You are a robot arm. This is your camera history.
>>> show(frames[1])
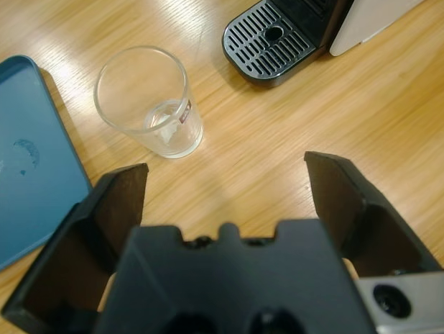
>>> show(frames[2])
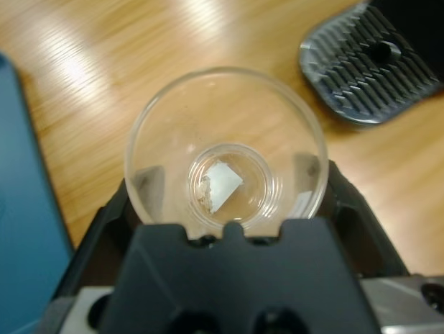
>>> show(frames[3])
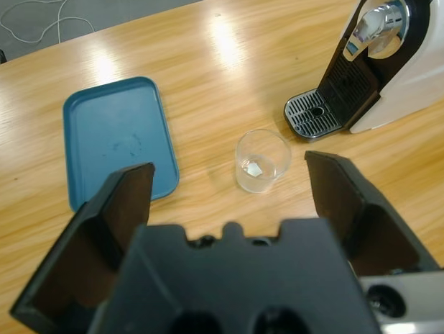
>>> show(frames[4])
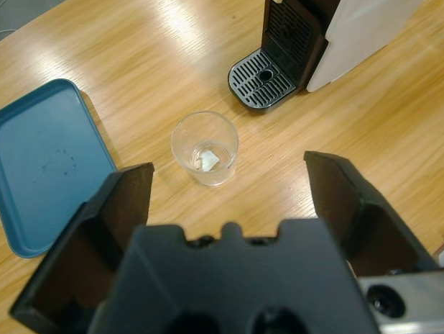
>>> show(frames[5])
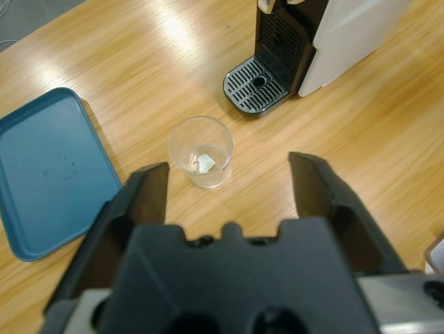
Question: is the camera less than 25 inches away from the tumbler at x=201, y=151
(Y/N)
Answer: Y.

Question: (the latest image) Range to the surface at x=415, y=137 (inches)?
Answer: 12.2 inches or so.

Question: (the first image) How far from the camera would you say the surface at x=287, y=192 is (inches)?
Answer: 8.5 inches.

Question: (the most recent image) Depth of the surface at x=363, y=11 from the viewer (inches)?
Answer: Estimated at 8.9 inches.

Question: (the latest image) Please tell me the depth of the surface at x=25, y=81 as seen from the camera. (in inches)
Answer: 14.8 inches or so.

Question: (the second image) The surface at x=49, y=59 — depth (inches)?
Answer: Depth: 7.6 inches.

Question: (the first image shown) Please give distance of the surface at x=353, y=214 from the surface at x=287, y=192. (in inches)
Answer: They're about 5.6 inches apart.

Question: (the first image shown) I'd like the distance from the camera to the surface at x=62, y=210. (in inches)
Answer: It's 9.2 inches away.

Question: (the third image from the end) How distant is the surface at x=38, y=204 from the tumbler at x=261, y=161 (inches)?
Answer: They're about 14.4 inches apart.

